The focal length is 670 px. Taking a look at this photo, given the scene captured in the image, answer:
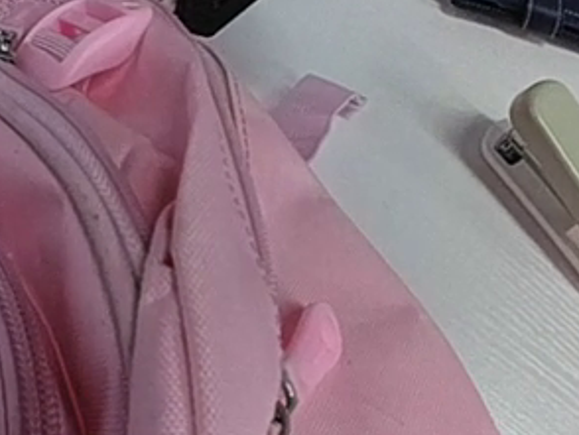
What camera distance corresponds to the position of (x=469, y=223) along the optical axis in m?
0.31

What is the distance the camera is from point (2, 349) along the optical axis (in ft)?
0.31

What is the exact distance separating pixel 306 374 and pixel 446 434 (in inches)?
1.44

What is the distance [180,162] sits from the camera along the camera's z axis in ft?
0.42

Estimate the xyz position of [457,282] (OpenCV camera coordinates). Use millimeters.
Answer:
(78, 29, 303)

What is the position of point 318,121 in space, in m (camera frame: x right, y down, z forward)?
(0.014, -0.046, 0.324)

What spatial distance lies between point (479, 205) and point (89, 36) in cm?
21.3

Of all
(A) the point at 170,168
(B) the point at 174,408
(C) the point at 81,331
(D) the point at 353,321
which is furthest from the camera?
(D) the point at 353,321

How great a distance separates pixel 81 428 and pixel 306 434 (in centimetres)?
4.7

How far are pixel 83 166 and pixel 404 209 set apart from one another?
0.21 meters

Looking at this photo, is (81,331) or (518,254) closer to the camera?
(81,331)

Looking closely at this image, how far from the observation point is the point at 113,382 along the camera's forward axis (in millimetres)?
95

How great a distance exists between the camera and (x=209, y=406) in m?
0.08

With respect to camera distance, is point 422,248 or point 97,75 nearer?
point 97,75

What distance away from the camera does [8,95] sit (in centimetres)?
13.8

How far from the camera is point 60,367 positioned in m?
0.10

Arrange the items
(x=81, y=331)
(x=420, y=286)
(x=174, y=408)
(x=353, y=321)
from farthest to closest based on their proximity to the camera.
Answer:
(x=420, y=286), (x=353, y=321), (x=81, y=331), (x=174, y=408)

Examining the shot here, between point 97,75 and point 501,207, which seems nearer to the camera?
point 97,75

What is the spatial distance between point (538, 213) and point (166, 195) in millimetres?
234

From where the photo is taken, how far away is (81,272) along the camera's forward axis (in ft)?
0.35

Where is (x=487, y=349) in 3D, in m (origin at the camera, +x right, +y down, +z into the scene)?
(0.091, 0.059, 0.294)

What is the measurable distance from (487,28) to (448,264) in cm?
13.7

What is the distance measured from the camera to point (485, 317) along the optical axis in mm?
298
